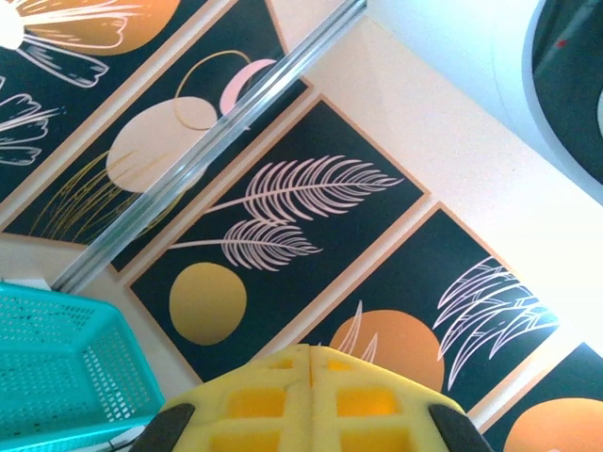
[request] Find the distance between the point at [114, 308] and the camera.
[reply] about 735 mm
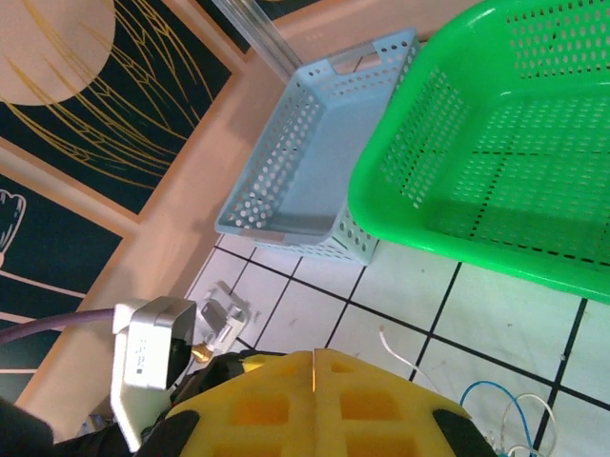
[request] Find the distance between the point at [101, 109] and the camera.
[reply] about 562 mm
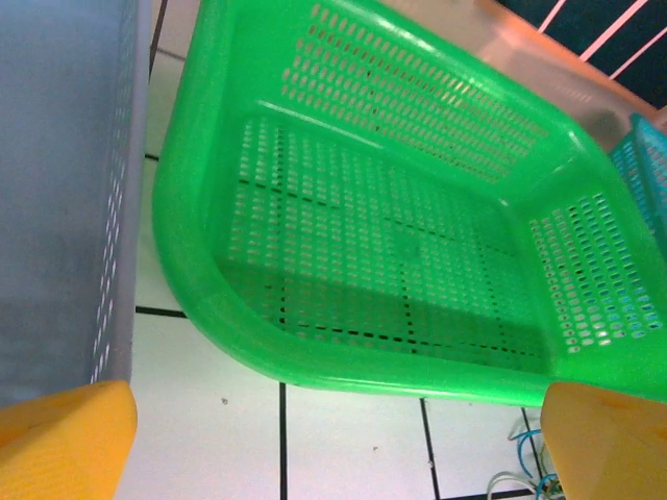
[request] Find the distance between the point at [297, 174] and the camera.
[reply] about 304 mm
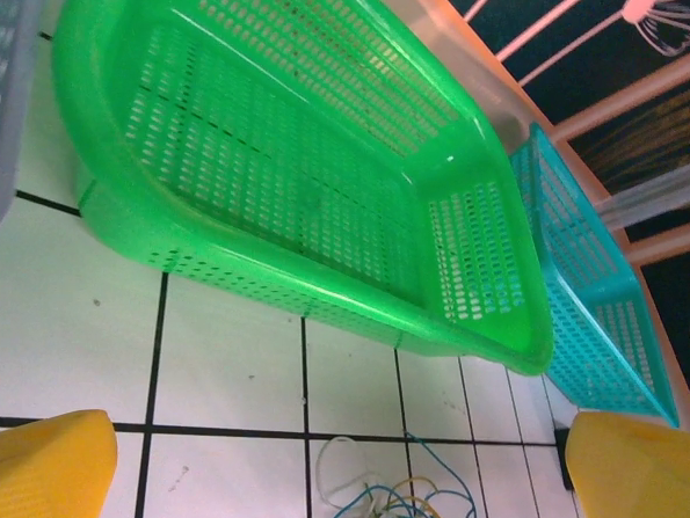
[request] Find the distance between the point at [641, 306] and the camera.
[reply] about 669 mm
